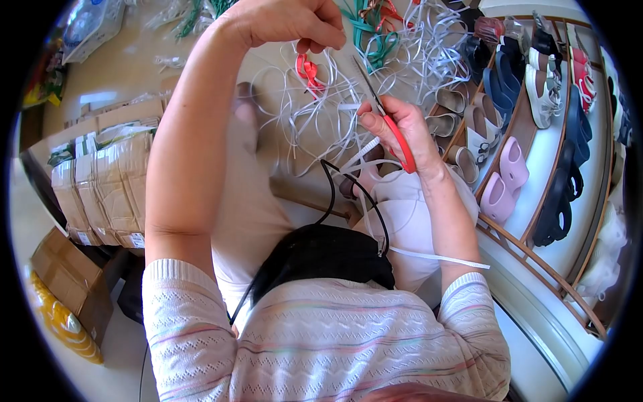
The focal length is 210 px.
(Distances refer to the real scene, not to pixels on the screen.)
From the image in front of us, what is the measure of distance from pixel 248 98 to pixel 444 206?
573 millimetres

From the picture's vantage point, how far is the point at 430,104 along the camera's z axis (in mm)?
704

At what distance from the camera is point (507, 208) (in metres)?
0.40

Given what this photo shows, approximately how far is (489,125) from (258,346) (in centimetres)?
78.1

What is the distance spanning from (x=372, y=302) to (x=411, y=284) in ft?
0.63

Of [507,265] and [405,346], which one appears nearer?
[405,346]

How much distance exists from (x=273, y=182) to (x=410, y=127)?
0.56 m

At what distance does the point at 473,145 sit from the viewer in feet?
1.75

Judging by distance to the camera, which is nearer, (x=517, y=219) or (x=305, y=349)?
(x=305, y=349)

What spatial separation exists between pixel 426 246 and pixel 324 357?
0.29m

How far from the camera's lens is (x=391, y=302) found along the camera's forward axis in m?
0.23

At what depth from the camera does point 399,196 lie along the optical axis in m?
0.45

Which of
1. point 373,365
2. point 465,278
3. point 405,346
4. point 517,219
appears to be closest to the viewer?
point 373,365

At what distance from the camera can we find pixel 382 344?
156 mm

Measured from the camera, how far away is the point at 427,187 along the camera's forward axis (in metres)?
0.26

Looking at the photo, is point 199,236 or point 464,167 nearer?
point 199,236

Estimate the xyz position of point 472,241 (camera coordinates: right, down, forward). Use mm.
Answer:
(237, 75, 263)

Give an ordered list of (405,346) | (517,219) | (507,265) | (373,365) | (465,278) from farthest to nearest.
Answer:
(517,219), (507,265), (465,278), (405,346), (373,365)

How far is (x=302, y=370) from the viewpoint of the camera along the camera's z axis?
0.12 m

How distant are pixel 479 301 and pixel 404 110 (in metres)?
0.27

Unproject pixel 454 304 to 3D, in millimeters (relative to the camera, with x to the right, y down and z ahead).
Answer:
(182, 154, 216)

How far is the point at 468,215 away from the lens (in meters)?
0.26

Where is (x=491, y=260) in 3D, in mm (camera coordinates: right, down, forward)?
(509, 203, 455)
